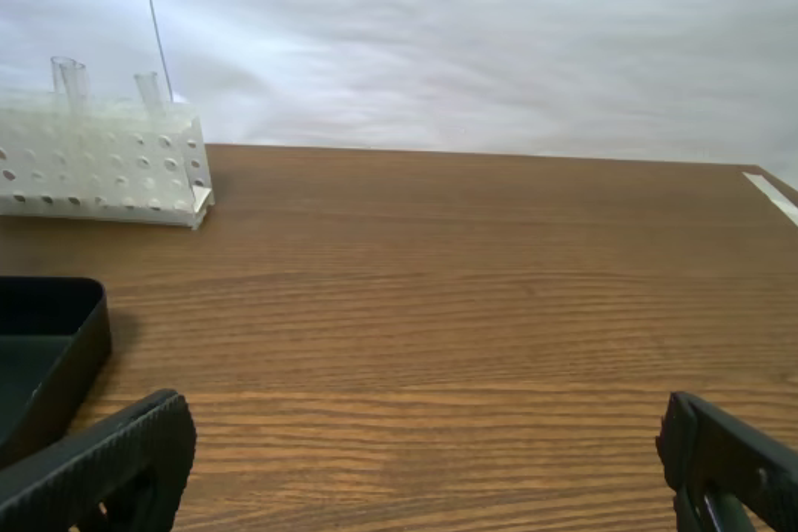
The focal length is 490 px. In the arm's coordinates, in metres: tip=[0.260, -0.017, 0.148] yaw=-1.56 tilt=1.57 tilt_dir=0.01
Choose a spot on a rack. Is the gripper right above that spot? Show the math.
Rack: pixel (86, 171)
Going straight down, the gripper lands: below the picture
Gap right in the picture ≈ -0.293 m
Gap up in the picture ≈ 0.292 m
Picture right, in the arm's axes = (cos(yaw), sin(yaw)) = (cos(-1.56), sin(-1.56)) = (0.011, -1.000)
Picture up, in the arm's axes = (-sin(yaw), cos(yaw)) = (1.000, 0.011)
Move = gap right * picture right + gap up * picture up = -0.293 * (0.011, -1.000) + 0.292 * (1.000, 0.011) = (0.289, 0.296) m
New position = tip + move = (0.260, -0.017) + (0.289, 0.296) = (0.549, 0.279) m
Length of the move = sqrt(0.289^2 + 0.296^2) = 0.414 m
Lined up (within 0.02 m)? 0.414 >= 0.02, so no
